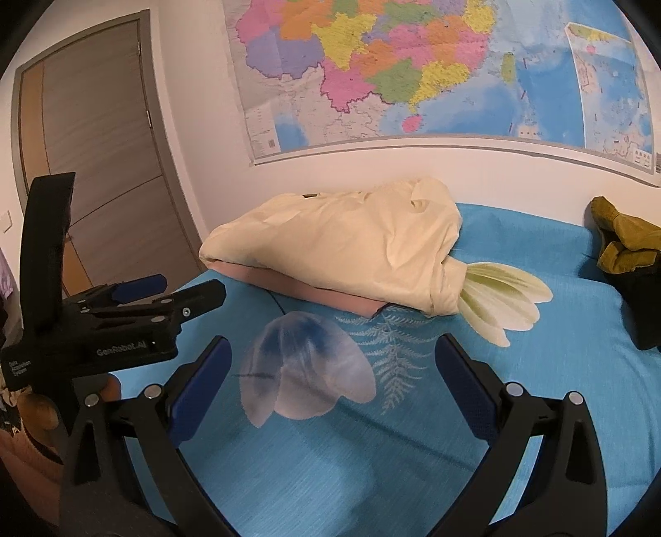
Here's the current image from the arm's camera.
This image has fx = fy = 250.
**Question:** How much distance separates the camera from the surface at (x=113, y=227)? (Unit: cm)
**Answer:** around 88.9 centimetres

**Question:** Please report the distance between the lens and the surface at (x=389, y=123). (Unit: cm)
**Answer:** around 35.4 centimetres

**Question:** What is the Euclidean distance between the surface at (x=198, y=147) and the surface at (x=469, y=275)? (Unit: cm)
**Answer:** around 107.6 centimetres

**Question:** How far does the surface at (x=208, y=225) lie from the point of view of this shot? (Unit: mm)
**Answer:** around 1239 millimetres

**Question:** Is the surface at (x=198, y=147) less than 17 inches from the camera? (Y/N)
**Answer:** N

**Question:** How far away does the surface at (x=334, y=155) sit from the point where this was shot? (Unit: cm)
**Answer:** around 46.9 centimetres

